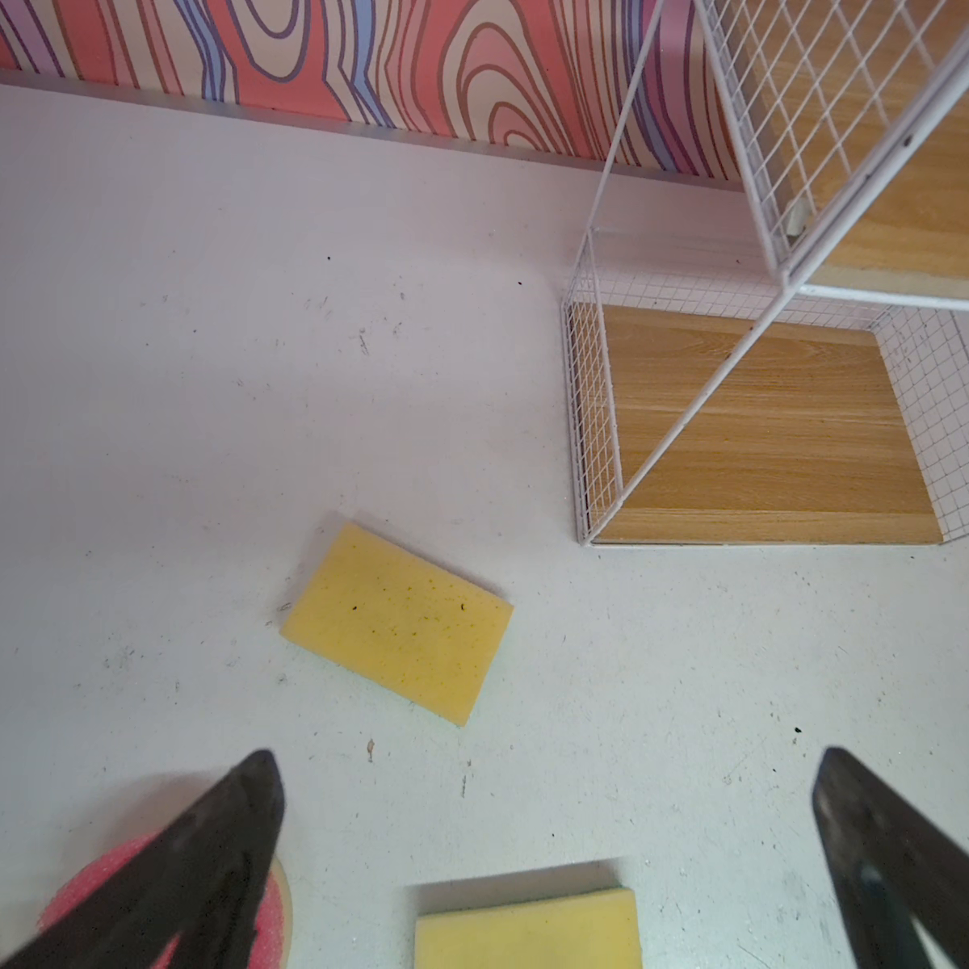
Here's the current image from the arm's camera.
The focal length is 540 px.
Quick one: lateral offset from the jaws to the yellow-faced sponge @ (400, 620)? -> left by 8.3 cm
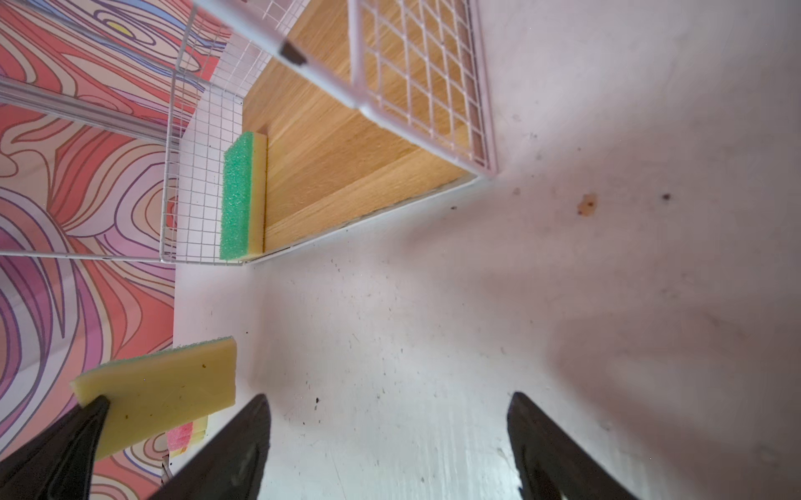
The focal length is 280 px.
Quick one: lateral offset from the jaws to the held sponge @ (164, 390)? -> left by 20.6 cm
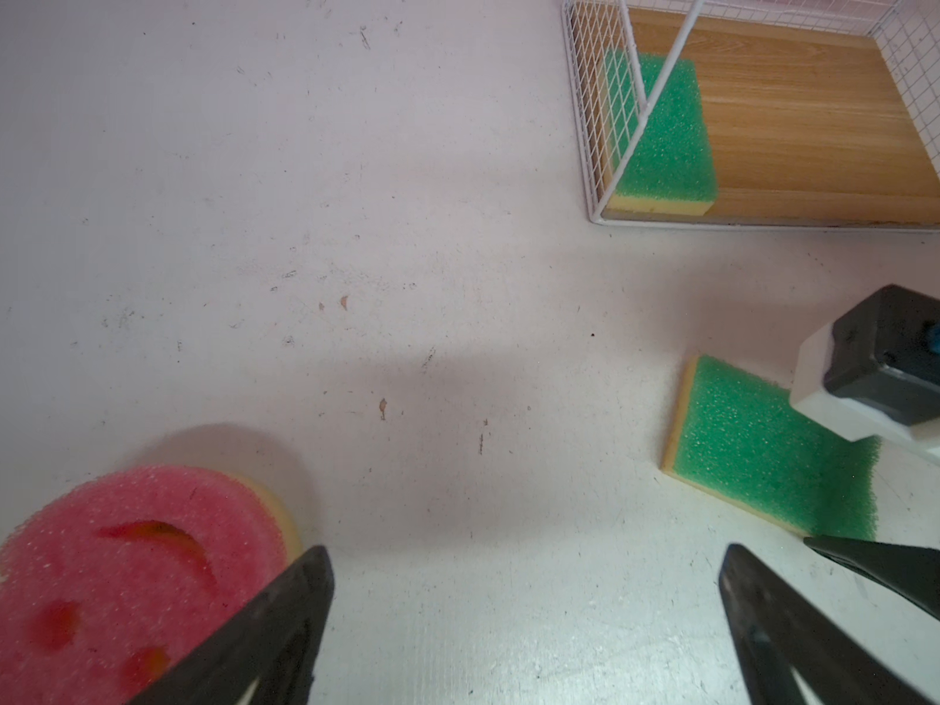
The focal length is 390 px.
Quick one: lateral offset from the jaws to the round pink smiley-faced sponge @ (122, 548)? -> left by 15.1 cm
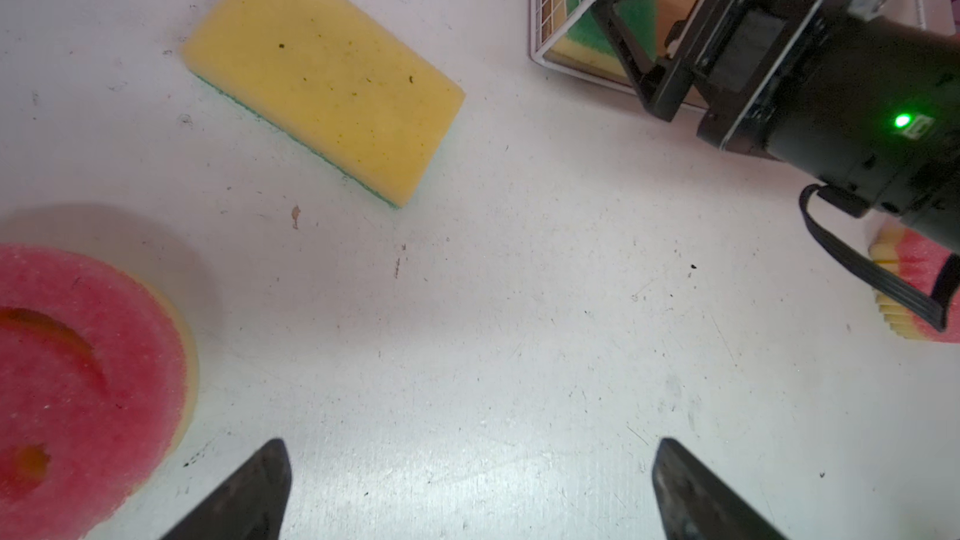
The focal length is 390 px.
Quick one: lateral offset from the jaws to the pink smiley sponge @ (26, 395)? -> left by 14.2 cm
